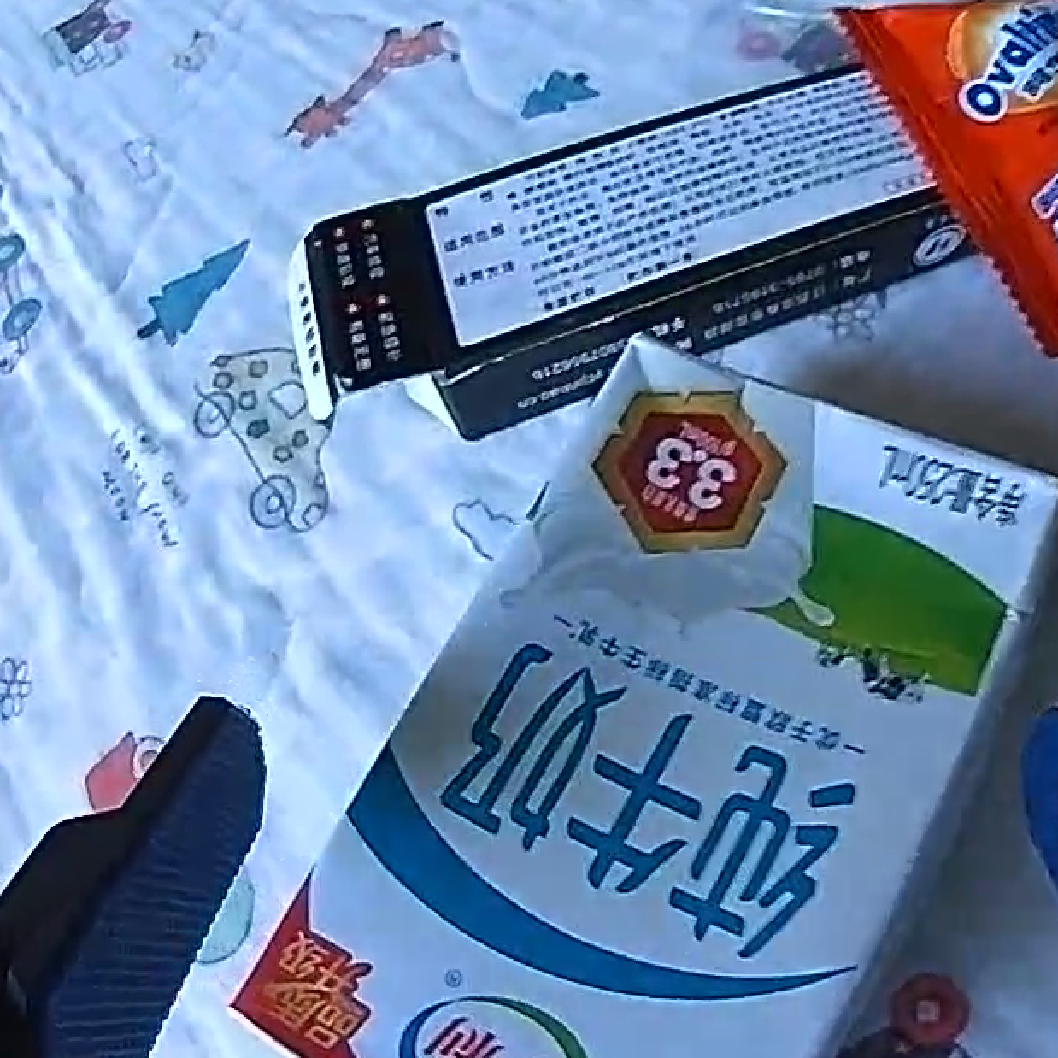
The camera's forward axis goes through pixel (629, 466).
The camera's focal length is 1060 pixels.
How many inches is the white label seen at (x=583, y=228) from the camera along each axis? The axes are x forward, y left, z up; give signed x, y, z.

(7.5, 0.4, 1.4)

